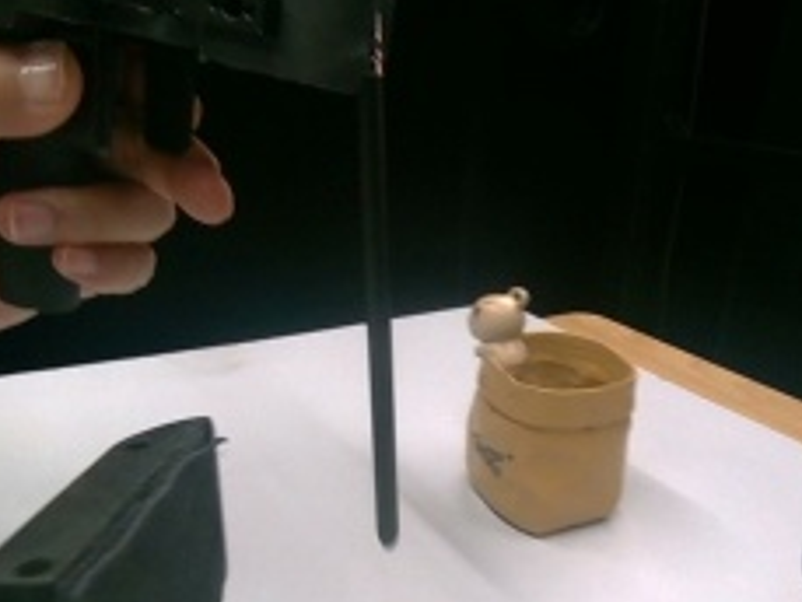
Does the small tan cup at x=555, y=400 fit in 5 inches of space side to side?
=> yes
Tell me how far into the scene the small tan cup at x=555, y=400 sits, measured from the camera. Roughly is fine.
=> 33 centimetres or so.
